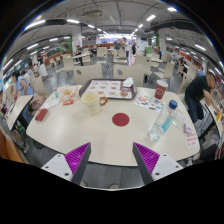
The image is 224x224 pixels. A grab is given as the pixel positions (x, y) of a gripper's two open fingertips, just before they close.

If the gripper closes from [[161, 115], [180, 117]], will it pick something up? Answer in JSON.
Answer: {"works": false, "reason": "slips"}

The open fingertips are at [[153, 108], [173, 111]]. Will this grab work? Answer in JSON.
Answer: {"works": false, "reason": "finger_hits_object"}

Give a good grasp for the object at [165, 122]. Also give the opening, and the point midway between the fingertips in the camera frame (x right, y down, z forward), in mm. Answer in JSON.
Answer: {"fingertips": [[160, 106], [177, 110]], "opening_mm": 75, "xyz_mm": [197, -10, 253]}

